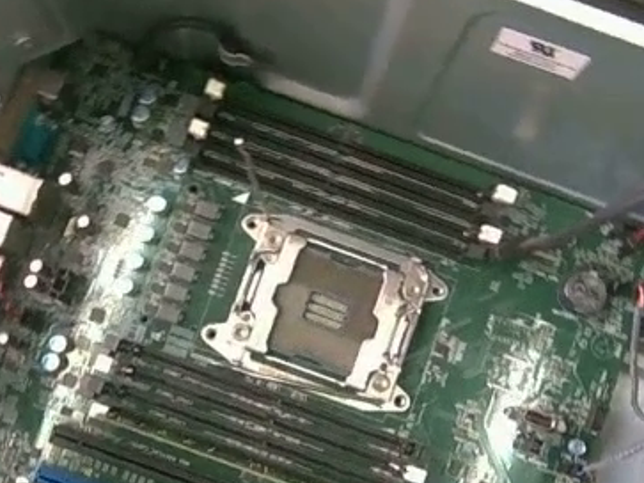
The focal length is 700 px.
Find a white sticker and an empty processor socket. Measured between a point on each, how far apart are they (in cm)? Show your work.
White sticker: at (541, 55), depth ≈ 23.3 cm
Empty processor socket: at (320, 309), depth ≈ 33.1 cm
Offset in the image plane ≈ 10.8 cm
Depth offset = 33.1 - 23.3 = 9.8 cm
Straight-line distance = sqrt(offset in the image plane^2 + depth offset^2) = sqrt(10.8^2 + 9.8^2) = 14.6 cm
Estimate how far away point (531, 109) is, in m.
0.27
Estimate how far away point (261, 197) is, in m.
0.34
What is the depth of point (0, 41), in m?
0.27
